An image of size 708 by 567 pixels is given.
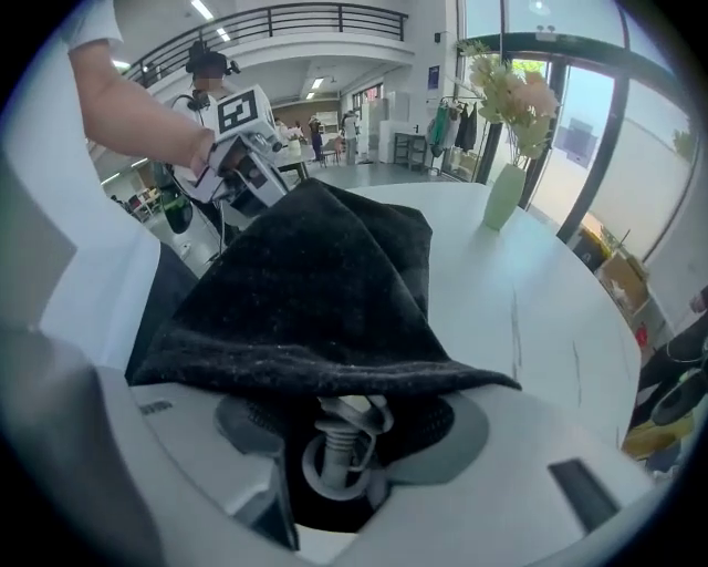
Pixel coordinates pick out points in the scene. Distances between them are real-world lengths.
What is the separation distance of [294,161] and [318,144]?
378.2cm

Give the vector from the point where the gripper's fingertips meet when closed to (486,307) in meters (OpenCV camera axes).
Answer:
(0.167, -0.019, 0.059)

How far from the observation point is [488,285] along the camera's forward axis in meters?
0.186

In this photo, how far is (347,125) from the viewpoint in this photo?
10.686ft

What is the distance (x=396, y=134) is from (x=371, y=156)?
928 mm

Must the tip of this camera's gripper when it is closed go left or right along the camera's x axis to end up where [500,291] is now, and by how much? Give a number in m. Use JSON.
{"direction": "right", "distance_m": 0.204}

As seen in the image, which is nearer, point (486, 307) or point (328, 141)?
point (486, 307)

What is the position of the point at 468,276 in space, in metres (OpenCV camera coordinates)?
(0.157, -0.003, 0.197)

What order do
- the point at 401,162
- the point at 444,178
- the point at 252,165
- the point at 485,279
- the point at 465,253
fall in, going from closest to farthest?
the point at 252,165
the point at 485,279
the point at 465,253
the point at 444,178
the point at 401,162

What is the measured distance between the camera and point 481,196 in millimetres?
380

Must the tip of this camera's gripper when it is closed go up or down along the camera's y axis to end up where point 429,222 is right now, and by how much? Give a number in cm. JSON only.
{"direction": "up", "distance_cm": 15.8}

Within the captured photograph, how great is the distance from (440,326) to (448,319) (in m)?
0.013

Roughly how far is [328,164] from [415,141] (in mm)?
2150

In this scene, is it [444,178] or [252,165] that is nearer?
[252,165]

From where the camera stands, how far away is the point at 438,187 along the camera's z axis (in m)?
0.405

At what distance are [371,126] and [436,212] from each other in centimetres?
456.0

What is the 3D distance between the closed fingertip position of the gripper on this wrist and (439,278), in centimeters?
15.9

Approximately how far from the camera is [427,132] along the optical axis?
233.3 cm

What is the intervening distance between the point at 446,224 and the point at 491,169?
121.15 inches

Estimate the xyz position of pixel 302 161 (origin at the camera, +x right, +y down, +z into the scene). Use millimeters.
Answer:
(-291, -702, 858)

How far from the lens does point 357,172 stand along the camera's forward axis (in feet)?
10.081

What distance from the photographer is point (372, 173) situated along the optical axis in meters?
2.982

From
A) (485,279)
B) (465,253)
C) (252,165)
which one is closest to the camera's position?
(252,165)

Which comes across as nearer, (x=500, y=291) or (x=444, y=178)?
(x=500, y=291)

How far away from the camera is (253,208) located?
219 mm

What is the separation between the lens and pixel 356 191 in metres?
0.383

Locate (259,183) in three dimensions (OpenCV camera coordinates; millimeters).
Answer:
(-110, -114, 170)
